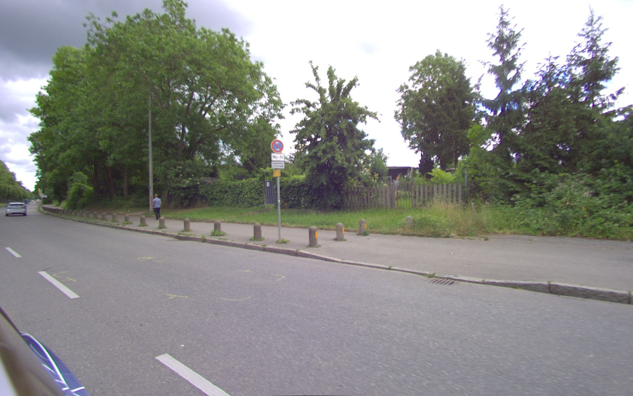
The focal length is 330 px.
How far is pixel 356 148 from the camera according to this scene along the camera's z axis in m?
18.0

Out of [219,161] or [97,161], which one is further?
[97,161]

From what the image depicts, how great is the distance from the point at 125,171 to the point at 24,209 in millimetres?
11346

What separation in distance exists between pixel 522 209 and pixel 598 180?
3102 millimetres

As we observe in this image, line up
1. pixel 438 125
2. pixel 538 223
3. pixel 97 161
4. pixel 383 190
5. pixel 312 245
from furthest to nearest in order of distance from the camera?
pixel 97 161 > pixel 438 125 > pixel 383 190 > pixel 538 223 > pixel 312 245

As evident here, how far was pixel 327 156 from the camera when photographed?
678 inches

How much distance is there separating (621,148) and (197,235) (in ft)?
51.6

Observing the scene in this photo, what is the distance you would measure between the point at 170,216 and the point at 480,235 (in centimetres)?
2123

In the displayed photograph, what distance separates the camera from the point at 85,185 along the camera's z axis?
51214mm

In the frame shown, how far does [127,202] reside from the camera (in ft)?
118

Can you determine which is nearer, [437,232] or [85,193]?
[437,232]

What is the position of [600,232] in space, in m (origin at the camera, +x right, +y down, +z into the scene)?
(9.00, 1.07, 10.24)

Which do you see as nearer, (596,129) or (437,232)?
(437,232)

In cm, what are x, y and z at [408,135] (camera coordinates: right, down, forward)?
(1036, -637, 3512)

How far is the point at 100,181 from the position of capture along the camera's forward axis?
38934 millimetres

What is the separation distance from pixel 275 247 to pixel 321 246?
137 cm

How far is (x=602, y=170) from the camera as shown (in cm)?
1247

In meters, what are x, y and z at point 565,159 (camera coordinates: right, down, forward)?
(10.42, -1.50, 13.50)

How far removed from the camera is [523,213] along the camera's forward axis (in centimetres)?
1182

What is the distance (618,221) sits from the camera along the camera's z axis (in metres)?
10.3

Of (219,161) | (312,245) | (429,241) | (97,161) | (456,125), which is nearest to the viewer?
(312,245)

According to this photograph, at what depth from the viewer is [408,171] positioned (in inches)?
1560

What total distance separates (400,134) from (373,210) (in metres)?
21.0
